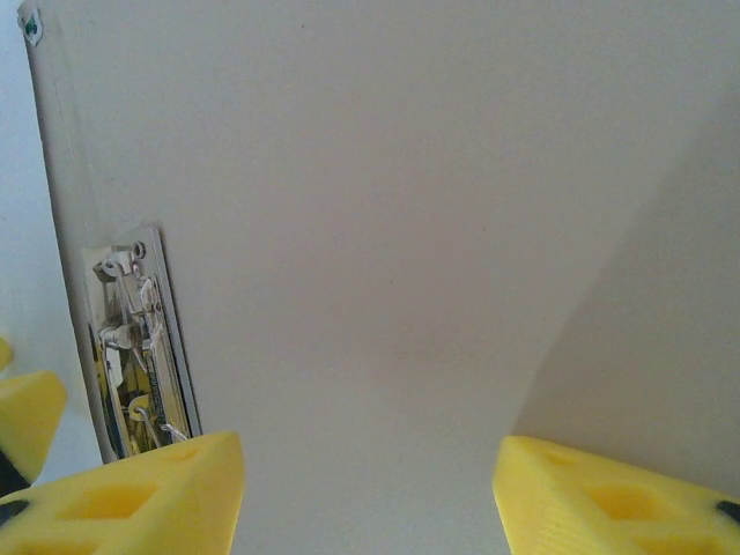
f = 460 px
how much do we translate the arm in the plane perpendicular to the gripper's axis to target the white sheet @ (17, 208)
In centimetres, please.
left 16.0 cm; up 1.7 cm

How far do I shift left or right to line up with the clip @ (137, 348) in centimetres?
left 8.2 cm

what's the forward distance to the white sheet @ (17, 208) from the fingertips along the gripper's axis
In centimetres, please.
12.6 cm

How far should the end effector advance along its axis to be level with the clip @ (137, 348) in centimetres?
6.2 cm

